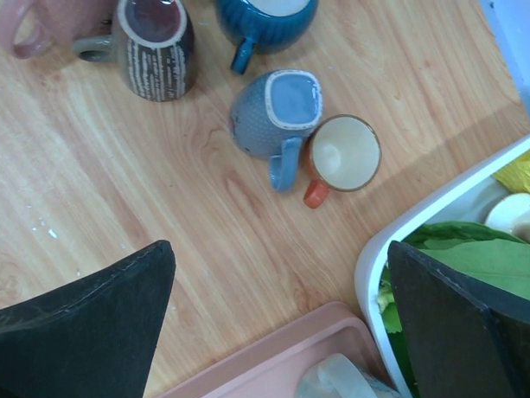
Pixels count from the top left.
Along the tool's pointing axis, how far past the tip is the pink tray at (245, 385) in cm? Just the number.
0.6

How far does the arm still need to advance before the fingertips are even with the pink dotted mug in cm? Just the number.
18.0

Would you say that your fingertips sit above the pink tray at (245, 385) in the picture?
yes

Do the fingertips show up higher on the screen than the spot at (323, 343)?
yes

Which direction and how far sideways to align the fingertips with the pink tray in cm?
2.8 to the left

